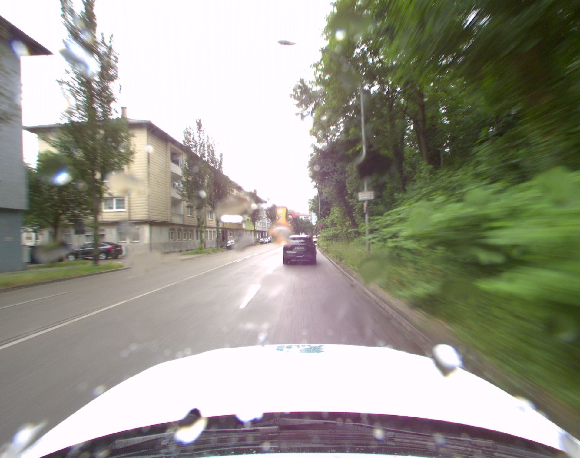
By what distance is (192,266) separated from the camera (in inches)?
670

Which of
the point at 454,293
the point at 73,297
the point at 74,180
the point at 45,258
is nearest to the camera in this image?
the point at 454,293

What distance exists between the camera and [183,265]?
17.8 meters

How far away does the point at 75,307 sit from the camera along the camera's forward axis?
7.08 metres

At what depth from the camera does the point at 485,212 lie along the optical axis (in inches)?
142

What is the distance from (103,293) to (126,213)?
2296cm

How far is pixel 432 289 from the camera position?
482 cm

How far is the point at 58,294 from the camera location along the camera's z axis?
918cm

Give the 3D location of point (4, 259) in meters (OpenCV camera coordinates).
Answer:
(-14.68, 1.57, 15.39)

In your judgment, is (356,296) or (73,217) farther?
(73,217)

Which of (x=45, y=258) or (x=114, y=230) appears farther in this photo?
(x=114, y=230)

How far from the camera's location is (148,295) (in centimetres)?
812

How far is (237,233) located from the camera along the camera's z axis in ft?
213

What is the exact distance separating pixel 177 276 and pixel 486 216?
11.3 metres

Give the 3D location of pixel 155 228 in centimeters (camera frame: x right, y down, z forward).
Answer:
(-1378, -7, 3037)

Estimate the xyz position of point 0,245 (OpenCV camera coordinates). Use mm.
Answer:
(-14716, 826, 15246)

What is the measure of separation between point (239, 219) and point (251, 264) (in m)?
50.6

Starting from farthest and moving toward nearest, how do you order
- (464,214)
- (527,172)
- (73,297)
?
(73,297) → (527,172) → (464,214)

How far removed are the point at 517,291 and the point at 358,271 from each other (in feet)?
29.3

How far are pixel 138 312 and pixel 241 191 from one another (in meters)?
62.7

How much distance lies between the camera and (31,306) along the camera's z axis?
7420mm

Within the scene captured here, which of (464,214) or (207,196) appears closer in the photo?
(464,214)

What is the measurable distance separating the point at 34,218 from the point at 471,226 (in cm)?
2447
